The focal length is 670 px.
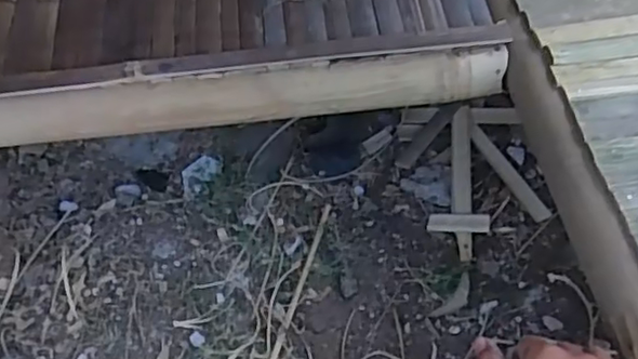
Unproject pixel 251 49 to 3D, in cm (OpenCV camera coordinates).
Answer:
(-7.3, -14.1, 72.9)

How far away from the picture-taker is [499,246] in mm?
837

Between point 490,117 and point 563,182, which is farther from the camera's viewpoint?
point 490,117

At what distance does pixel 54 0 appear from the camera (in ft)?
2.589

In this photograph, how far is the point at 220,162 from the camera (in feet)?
3.064

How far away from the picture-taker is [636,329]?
0.520m

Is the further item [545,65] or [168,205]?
[168,205]

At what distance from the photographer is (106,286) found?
2.740 feet

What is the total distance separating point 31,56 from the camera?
0.735m

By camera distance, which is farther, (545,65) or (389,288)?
(389,288)

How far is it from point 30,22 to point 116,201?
259mm

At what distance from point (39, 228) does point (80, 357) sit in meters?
0.197

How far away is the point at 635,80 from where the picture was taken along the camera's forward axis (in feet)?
2.144

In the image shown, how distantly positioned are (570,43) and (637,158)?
149 mm

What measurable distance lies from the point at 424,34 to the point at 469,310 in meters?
0.317

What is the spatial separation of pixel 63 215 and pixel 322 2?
0.450 meters

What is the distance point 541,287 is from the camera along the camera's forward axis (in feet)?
2.585

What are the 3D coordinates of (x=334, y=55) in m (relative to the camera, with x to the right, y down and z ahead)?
(0.017, -0.131, 0.714)

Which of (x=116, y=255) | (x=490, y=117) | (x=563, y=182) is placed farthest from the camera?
(x=490, y=117)

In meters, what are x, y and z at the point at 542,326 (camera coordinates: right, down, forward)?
(0.254, 0.167, 0.767)

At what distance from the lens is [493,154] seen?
36.21 inches

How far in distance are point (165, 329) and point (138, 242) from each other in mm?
128

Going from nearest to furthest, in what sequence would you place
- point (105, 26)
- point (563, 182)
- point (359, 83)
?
point (563, 182)
point (359, 83)
point (105, 26)
